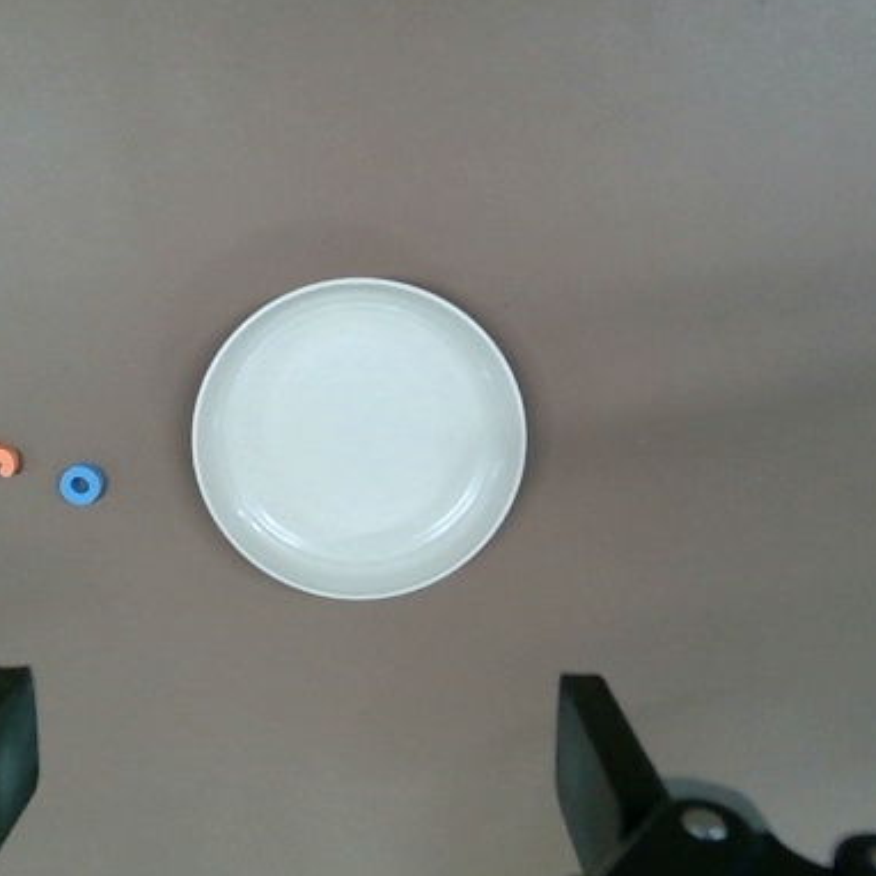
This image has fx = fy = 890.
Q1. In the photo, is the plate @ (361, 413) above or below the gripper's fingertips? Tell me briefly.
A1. The plate @ (361, 413) appears above the gripper's fingertips in the photo.

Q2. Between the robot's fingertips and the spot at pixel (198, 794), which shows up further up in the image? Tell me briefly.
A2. The robot's fingertips are further up in the image.

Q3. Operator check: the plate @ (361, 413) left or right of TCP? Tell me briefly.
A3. With the gripper as reference, the plate @ (361, 413) sits to the right.

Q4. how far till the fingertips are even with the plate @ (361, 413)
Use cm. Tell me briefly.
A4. The plate @ (361, 413) lies ahead of the gripper tips, along the gripper axis, by 38.2 centimeters.

